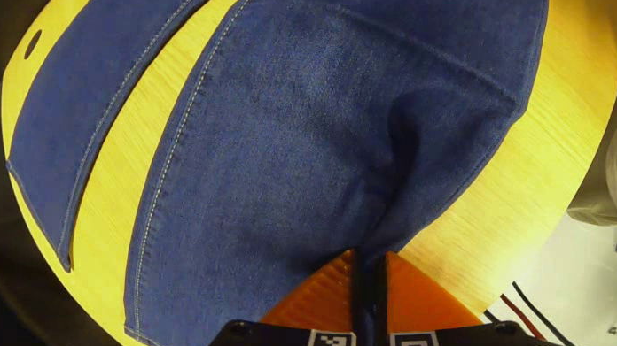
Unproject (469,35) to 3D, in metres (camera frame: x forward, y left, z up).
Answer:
(0.118, -0.084, 0.084)

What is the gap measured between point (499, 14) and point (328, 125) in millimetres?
130

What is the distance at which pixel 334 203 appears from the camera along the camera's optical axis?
0.13 metres

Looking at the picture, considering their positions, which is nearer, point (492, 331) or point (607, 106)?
point (492, 331)

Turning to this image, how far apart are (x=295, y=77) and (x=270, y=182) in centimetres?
6.1

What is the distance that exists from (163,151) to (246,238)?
2.90 inches

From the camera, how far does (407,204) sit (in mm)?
125

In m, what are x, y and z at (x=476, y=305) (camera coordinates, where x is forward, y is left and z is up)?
(0.122, -0.086, -0.089)

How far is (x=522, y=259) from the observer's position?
11.7 cm

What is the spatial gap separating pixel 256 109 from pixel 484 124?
11.5 centimetres

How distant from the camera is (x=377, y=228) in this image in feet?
0.43

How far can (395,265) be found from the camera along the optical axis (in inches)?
4.70

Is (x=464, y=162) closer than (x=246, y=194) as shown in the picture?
Yes

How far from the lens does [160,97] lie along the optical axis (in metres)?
0.16

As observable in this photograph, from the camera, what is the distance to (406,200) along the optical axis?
125 millimetres

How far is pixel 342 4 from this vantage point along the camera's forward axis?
133mm

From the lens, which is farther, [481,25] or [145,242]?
[145,242]

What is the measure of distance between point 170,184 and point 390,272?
0.13 m

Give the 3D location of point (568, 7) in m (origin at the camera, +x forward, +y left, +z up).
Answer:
(0.104, -0.183, 0.136)

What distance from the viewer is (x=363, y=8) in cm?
13.0
